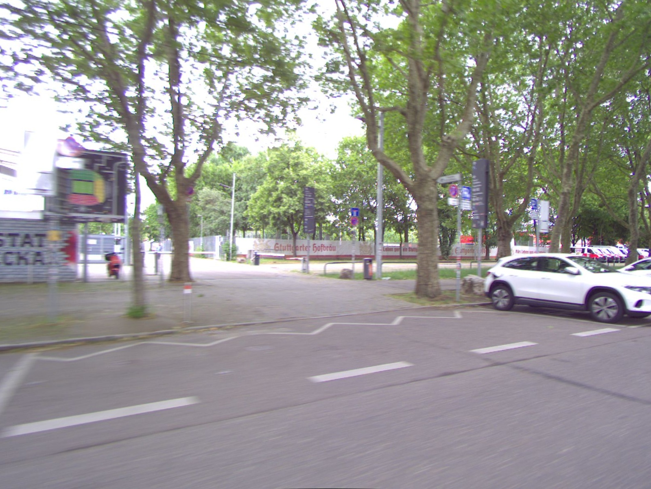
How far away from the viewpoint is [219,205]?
46.2 meters

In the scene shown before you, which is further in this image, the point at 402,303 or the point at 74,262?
the point at 74,262

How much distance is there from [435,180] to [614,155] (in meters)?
39.1

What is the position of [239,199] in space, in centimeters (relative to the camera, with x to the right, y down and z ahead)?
(-1117, -562, 5209)

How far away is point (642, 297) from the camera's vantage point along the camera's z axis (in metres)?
8.75

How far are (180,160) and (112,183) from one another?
2850mm

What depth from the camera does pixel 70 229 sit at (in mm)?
16319

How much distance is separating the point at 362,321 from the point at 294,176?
32.4 metres

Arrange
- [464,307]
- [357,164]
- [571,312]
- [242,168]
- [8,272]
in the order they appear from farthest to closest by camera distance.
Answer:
[242,168] → [357,164] → [8,272] → [464,307] → [571,312]

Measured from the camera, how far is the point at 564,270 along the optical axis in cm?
1000

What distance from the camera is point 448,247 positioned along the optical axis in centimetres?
5219

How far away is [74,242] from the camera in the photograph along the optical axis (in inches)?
678

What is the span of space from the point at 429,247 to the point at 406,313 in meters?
4.31

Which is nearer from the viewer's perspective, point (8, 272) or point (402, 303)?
point (402, 303)

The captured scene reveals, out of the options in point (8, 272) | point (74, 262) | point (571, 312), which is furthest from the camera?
point (74, 262)

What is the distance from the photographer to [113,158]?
54.0ft

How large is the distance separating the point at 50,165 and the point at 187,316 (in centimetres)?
423

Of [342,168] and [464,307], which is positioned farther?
[342,168]

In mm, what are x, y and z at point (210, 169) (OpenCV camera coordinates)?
(-15152, -9509, 53202)

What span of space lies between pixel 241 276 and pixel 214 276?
122cm

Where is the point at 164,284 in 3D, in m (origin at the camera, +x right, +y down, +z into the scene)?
(-5.96, 1.41, 14.92)

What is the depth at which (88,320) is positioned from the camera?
27.7ft

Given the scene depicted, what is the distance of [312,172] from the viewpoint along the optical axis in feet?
132
